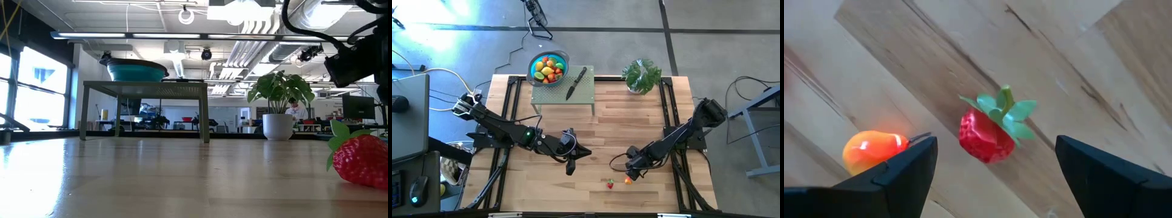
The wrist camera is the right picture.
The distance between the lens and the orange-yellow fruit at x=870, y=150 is 111 mm.
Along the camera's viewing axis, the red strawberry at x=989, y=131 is 96 mm out.
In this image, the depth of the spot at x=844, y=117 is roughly 131 mm.
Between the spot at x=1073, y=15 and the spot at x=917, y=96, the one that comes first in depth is the spot at x=1073, y=15.
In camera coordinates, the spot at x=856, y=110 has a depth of 128 mm.
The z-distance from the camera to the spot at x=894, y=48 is 111 mm.
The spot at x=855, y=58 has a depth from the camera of 116 mm.
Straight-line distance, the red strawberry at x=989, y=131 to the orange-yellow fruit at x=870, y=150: 70 mm.
